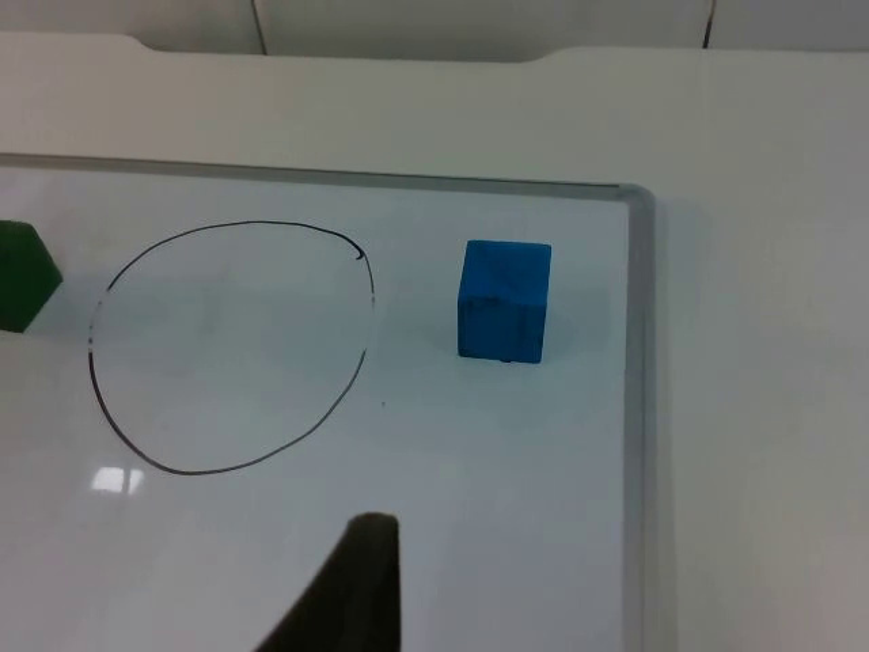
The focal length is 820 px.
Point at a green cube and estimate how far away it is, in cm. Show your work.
Position in the image: (26, 277)
Opposite edges: (31, 226), (31, 323)
Size in the image = 323 - 226 = 97 px
True size ≈ 6.1 cm
Depth = focal length * true size / size in the image = 820 * 6.1 / 97 = 51.6 cm
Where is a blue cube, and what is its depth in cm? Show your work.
Position in the image: (503, 299)
Opposite edges: (497, 360), (507, 242)
Size in the image = sqrt((507 - 497)^2 + (360 - 242)^2) = 118 px
True size ≈ 6.8 cm
Depth = focal length * true size / size in the image = 820 * 6.8 / 118 = 47.3 cm
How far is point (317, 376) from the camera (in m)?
0.482
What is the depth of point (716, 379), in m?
0.466
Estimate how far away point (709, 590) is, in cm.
38.5
